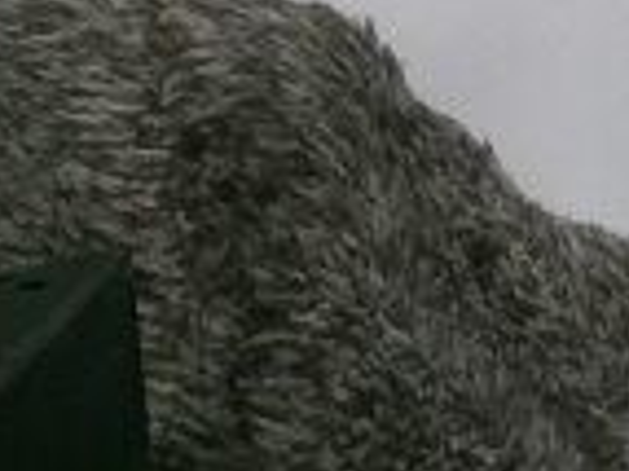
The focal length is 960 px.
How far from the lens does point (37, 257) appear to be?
0.117 m

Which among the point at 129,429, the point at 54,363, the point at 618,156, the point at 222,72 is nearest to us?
the point at 54,363

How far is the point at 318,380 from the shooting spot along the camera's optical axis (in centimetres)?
10.4

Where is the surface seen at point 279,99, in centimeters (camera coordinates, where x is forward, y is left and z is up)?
(11.8, 0.4, 1.7)

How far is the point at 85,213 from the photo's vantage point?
12.3 cm

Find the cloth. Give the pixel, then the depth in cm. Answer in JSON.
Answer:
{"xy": [248, 213], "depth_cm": 11.6}

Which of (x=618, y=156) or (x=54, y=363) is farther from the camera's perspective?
(x=618, y=156)

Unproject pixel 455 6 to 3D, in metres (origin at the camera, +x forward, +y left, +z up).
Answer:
(0.201, -0.030, 0.049)

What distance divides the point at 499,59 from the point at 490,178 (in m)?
0.066

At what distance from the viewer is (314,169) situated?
4.46 inches

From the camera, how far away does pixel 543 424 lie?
12.3 centimetres

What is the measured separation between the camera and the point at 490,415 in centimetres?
11.3

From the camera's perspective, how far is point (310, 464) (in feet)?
0.331

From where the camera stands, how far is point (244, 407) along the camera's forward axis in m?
0.105

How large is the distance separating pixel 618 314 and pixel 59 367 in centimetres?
9.0

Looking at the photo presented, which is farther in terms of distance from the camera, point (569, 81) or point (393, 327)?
point (569, 81)

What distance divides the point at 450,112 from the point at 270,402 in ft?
0.332
